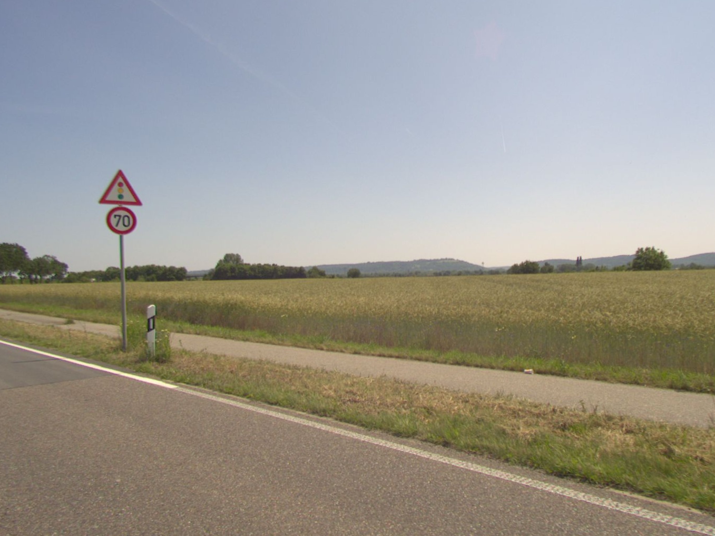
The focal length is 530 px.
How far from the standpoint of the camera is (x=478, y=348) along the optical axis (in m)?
13.1

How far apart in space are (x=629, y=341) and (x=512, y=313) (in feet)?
13.2

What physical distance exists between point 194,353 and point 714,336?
11.7m

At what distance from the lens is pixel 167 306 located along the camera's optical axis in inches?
967

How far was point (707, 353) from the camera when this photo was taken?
947 centimetres

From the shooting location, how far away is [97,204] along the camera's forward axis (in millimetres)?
11259

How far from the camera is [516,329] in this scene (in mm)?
12729

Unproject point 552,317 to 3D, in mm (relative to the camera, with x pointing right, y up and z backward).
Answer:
(4951, -1218, -13012)

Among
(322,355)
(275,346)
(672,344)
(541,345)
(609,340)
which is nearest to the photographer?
(672,344)

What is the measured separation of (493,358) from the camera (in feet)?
39.8

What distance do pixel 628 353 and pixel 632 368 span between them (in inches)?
48.0

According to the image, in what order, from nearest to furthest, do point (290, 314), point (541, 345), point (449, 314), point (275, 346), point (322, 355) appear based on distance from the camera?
point (541, 345)
point (322, 355)
point (449, 314)
point (275, 346)
point (290, 314)

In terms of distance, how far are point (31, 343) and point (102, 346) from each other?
2082 mm

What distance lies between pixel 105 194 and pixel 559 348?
33.7 feet

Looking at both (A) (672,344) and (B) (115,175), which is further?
(B) (115,175)

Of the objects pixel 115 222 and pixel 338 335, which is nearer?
pixel 115 222

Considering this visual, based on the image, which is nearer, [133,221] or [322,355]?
[133,221]

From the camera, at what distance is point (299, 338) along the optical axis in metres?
15.6

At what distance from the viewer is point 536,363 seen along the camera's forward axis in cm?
1049

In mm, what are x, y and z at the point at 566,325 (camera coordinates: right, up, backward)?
(4945, -1319, -12112)

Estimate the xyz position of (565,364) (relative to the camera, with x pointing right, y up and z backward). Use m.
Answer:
(4.22, -1.90, -10.38)

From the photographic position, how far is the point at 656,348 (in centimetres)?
1137

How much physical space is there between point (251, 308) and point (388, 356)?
8586 mm
